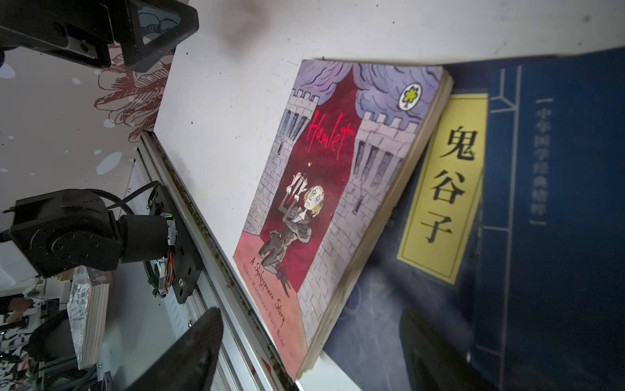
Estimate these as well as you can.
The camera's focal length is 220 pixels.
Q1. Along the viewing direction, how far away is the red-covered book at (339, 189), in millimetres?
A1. 150

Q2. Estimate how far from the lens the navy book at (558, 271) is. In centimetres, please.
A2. 8.5

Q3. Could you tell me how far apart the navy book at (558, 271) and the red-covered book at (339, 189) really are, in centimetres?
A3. 10.5

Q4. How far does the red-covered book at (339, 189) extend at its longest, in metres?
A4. 0.203

